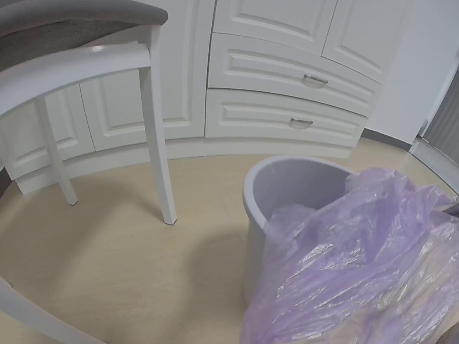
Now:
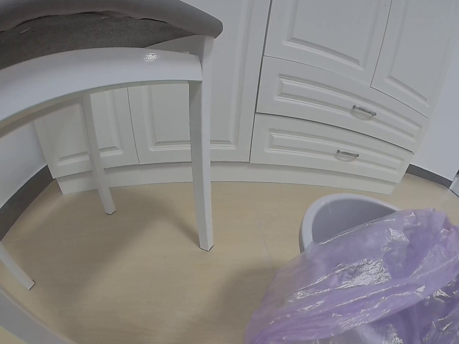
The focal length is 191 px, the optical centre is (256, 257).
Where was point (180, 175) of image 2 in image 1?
[137, 157]
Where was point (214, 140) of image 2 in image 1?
[167, 118]
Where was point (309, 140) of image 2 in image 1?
[262, 111]
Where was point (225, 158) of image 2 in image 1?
[180, 135]
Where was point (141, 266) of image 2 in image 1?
[111, 249]
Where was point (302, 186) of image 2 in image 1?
[259, 156]
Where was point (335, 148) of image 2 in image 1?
[289, 116]
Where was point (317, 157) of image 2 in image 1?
[271, 126]
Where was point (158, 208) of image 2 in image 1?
[120, 192]
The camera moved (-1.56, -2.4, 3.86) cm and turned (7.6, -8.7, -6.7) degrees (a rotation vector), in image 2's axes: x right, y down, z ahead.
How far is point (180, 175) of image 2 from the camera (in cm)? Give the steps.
Same point in image 1: (137, 157)
Lens distortion: too large to triangulate
Depth ≈ 65.5 cm
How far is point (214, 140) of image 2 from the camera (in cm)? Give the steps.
Same point in image 1: (167, 118)
Lens distortion: too large to triangulate
Depth ≈ 57.6 cm
